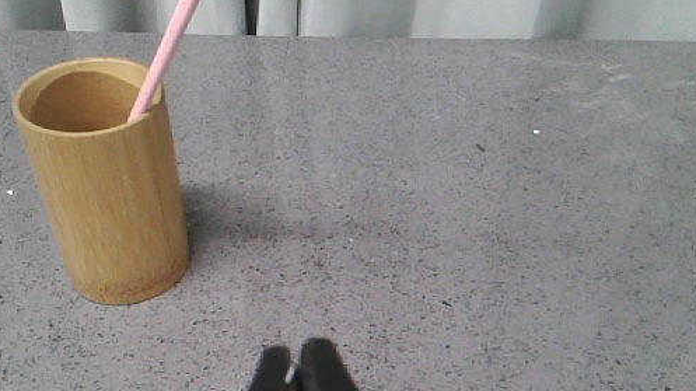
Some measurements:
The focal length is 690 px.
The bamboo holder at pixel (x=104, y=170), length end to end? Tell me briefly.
Along its longest axis, the bamboo holder at pixel (x=104, y=170) measures 147 millimetres.
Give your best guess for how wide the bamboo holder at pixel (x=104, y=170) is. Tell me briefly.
The breadth of the bamboo holder at pixel (x=104, y=170) is about 75 millimetres.
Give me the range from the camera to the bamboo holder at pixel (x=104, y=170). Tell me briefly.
The z-distance from the camera to the bamboo holder at pixel (x=104, y=170) is 355 millimetres.
